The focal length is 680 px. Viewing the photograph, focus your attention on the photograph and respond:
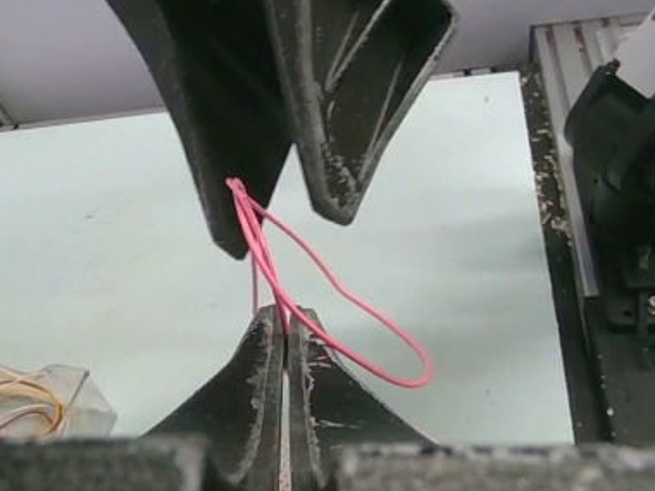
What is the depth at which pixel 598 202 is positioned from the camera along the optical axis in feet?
1.76

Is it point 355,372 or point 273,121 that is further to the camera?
point 355,372

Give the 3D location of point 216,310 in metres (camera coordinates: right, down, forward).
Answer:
(-0.101, 0.059, 0.607)

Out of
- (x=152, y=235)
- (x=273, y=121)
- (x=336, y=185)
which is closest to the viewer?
(x=336, y=185)

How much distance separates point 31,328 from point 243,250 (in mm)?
506

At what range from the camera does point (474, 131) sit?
0.70 m

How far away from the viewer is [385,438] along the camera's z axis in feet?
0.26

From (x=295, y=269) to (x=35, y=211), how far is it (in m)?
0.34

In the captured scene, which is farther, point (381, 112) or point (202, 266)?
point (202, 266)

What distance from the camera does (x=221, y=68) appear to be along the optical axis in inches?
8.70

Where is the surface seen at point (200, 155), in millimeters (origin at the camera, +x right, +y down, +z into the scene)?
(-39, -28, 207)

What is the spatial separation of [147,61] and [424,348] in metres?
0.38

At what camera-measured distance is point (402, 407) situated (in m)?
0.51

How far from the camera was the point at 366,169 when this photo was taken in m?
0.19

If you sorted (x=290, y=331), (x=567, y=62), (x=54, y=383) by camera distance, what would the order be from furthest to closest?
1. (x=567, y=62)
2. (x=54, y=383)
3. (x=290, y=331)

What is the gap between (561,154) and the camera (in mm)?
648

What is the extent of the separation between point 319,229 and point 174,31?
1.450 ft

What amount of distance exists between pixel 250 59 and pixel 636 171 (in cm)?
33.5

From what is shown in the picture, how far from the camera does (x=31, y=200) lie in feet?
2.52

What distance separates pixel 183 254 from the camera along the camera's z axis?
0.66 metres

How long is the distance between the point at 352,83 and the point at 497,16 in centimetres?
65.3

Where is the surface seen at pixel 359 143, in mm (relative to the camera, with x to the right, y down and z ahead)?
(9, -28, 187)

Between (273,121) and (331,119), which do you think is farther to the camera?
(273,121)
